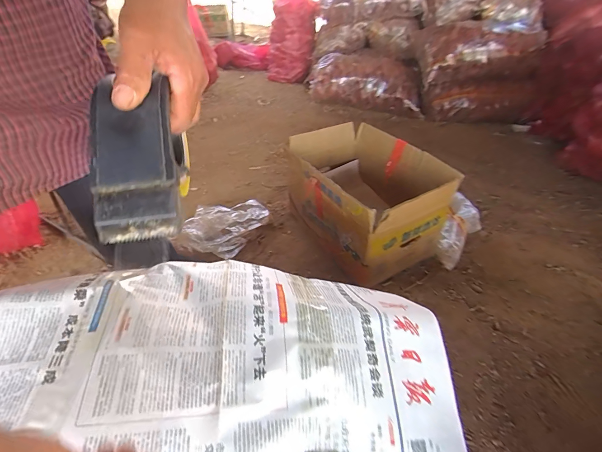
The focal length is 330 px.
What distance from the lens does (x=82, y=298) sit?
38.5 centimetres

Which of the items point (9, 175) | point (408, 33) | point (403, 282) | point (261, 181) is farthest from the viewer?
point (408, 33)

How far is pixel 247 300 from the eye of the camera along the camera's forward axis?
40.4 cm

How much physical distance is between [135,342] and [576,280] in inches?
47.19

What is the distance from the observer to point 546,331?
849 mm

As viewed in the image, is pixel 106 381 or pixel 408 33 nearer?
pixel 106 381

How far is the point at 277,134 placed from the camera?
67.18 inches

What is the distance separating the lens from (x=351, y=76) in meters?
1.91

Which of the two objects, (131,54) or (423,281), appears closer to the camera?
(131,54)

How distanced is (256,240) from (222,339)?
69.1 centimetres

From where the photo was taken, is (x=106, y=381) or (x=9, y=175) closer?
(x=106, y=381)

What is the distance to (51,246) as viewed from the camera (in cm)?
94.1

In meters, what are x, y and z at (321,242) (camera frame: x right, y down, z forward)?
(0.061, 0.049, 1.018)

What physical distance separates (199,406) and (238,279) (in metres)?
0.16

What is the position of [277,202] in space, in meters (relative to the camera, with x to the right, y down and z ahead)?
(-0.086, -0.088, 1.235)

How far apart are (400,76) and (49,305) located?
190.2 cm

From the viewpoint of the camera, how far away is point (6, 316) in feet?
1.19

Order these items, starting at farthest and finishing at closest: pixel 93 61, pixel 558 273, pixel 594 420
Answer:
pixel 558 273 → pixel 594 420 → pixel 93 61

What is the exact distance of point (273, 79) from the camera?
239.8 cm

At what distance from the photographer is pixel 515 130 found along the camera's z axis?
7.109 ft

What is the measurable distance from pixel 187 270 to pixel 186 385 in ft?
0.53

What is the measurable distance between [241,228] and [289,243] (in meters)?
0.16

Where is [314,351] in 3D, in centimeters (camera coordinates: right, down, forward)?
(1.5, 14.0, 37.1)
